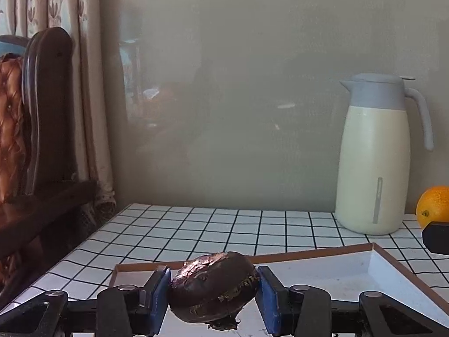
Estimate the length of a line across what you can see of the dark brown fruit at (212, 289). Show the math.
Physical size ≈ 2.9 cm
Edge pixels: (206, 323), (220, 253)
Apparent size = √((220 − 206)² + (323 − 253)²) = 71 px
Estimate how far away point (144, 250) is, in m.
0.50
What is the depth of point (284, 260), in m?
0.38
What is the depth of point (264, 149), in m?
0.66
